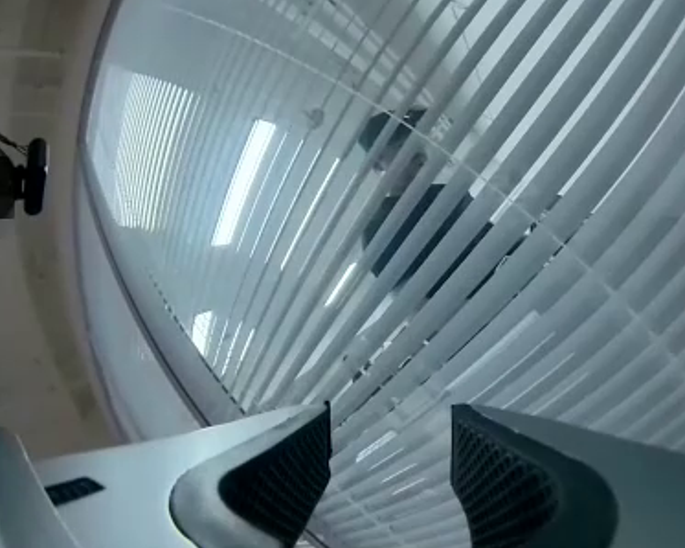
- Point to any slats, then give the depth in millimeters. Write 'not visible' for anything that's not in the picture.
- (566, 162), 122 millimeters
- In this picture, how far from the camera is the spot at (412, 287) (millimeters)?
- The depth is 200 millimeters.
- Between the spot at (511, 78) and the spot at (516, 396), which is further from where the shot was taken?
- It would be the spot at (516, 396).
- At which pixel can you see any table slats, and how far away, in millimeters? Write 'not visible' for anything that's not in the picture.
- not visible
